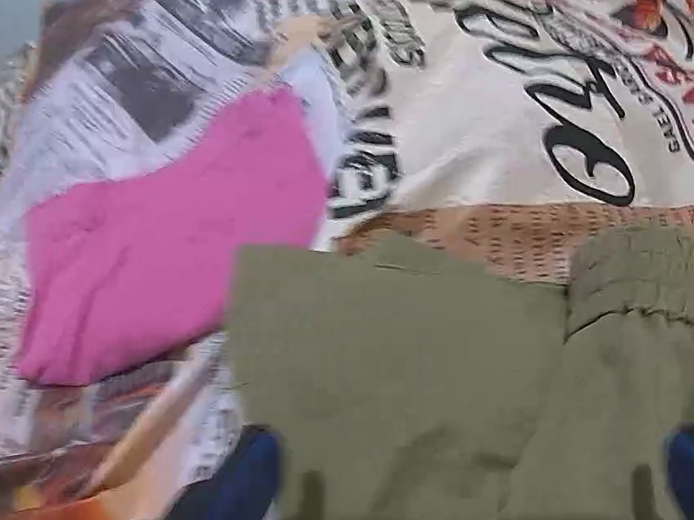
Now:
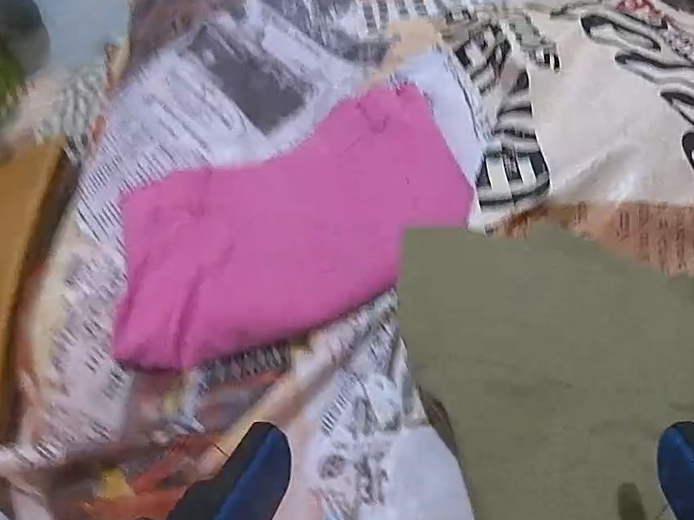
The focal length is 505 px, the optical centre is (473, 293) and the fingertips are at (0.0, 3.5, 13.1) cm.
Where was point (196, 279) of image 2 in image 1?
[89, 295]
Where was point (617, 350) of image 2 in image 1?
[441, 365]
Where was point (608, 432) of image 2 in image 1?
[437, 449]
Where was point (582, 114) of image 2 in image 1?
[438, 114]
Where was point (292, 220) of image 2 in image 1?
[172, 232]
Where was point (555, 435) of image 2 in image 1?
[377, 450]
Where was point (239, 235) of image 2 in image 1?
[127, 249]
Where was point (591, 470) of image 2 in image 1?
[418, 485]
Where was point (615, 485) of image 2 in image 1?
[434, 502]
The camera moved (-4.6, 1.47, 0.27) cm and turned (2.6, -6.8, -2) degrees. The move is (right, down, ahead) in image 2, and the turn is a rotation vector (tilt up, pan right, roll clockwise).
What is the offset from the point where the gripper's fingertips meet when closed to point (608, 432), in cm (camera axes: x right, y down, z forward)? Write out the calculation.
Match in image 1: (437, 449)
Lens distortion: too large to triangulate
Estimated depth ~ 15.8 cm
Right of the camera ~ 4.5 cm
Down from the camera ~ 4.6 cm
Offset = (right, down, depth) - fingertips = (4.5, 4.6, 15.8) - (0.0, 3.5, 13.1) = (4.5, 1.1, 2.7) cm
Between the fingers? no
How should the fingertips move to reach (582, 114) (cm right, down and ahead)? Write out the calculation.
Match in image 1: (438, 114)
Lens distortion: too large to triangulate
Estimated depth ~ 27.9 cm
Right of the camera ~ 6.4 cm
Down from the camera ~ -10.5 cm
Offset = (right, down, depth) - fingertips = (6.4, -10.5, 27.9) - (0.0, 3.5, 13.1) = (6.4, -14.0, 14.8) cm
Between the fingers? no
